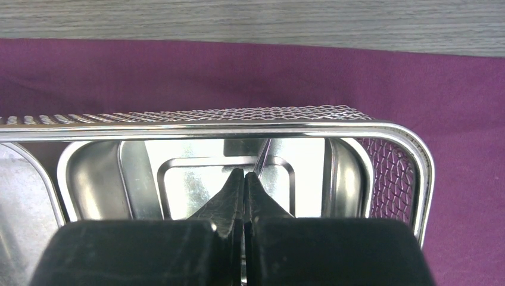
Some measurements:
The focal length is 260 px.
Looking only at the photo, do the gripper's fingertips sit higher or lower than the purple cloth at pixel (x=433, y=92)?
lower

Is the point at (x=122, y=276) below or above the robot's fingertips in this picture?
below

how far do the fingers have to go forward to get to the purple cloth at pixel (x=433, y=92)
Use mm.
about 42 mm

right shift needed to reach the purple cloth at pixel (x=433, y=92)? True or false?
true

